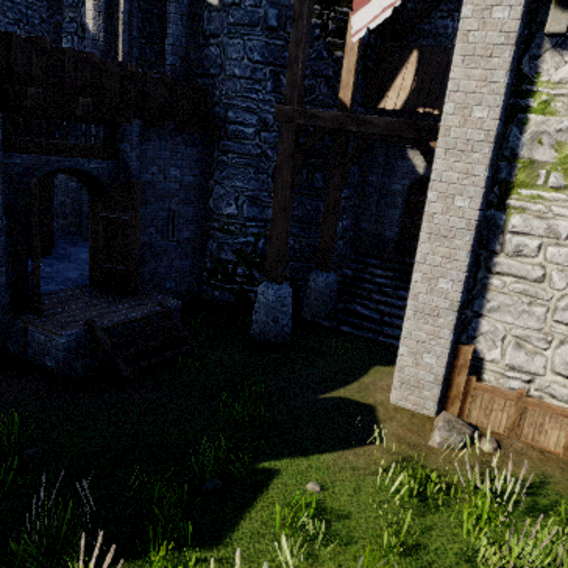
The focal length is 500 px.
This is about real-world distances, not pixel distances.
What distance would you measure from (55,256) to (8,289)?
478 centimetres

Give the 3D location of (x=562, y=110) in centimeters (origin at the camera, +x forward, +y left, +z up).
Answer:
(791, -466, 289)

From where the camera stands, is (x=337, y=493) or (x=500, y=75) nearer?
(x=337, y=493)

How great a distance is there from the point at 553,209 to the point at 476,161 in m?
1.58

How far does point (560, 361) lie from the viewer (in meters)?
8.46

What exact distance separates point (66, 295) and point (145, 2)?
10.2 metres

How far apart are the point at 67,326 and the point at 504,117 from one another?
28.8 feet

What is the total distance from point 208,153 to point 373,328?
666 cm

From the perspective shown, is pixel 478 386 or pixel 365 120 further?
pixel 365 120

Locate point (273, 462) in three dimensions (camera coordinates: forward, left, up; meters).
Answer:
(7.60, 0.12, -2.75)

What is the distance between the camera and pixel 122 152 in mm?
11896

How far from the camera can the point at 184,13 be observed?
44.7ft

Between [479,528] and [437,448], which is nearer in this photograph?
[479,528]

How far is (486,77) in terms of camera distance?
26.3ft

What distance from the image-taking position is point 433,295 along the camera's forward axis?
905cm

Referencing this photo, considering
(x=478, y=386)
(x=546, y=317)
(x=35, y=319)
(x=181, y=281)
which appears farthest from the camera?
(x=181, y=281)

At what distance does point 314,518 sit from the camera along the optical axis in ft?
21.2

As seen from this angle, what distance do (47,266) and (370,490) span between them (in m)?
10.7

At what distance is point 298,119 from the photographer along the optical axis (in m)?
11.1

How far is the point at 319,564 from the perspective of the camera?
5.72m

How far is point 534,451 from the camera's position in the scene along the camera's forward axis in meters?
8.50

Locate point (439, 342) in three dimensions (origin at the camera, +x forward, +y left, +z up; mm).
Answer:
(9120, -2973, -1123)

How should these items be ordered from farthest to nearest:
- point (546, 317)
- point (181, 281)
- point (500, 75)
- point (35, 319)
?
point (181, 281) > point (35, 319) > point (546, 317) > point (500, 75)
